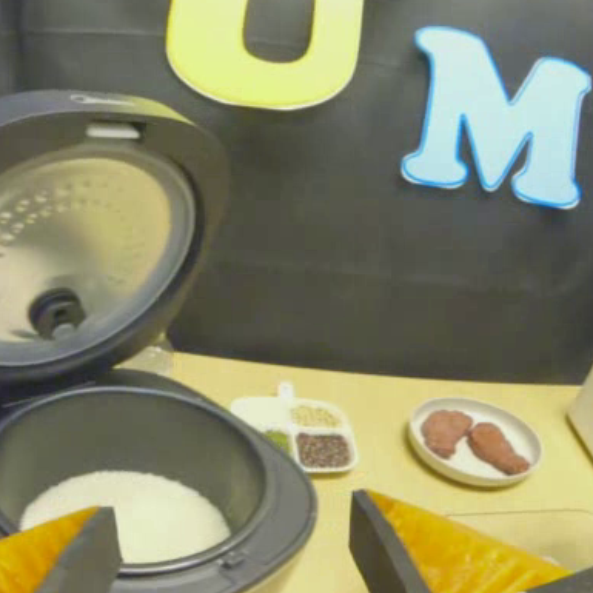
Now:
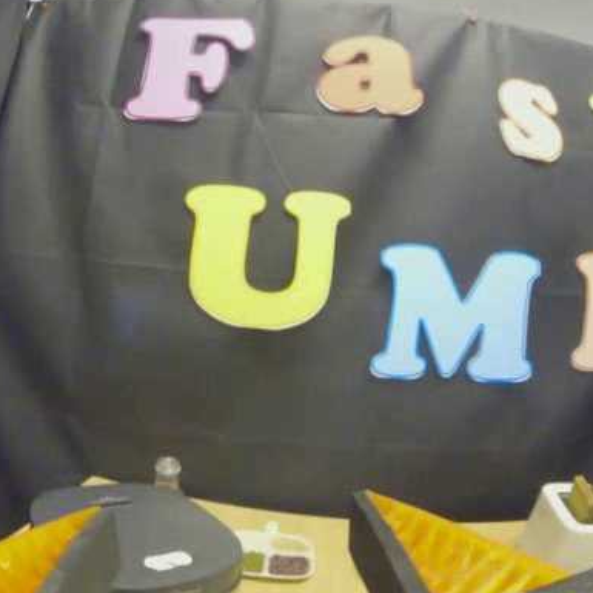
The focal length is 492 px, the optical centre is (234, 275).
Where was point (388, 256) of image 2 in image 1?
[425, 37]
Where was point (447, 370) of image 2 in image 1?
[491, 182]
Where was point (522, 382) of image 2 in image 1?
[568, 210]
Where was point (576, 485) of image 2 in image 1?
out of view
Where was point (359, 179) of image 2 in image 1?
out of view
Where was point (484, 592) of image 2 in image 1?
on the gripper
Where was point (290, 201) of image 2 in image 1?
out of view
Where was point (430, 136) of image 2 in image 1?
out of view
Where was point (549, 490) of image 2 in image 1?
out of view
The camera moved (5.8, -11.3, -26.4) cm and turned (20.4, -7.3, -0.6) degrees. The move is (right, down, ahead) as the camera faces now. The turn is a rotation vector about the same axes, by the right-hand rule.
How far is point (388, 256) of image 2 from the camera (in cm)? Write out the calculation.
In image 1: (425, 37)
Lens distortion: too large to triangulate
Depth by eye ≈ 92.4 cm
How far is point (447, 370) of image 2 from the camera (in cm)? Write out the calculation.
In image 1: (491, 182)
Lens distortion: too large to triangulate
Depth by eye ≈ 87.8 cm
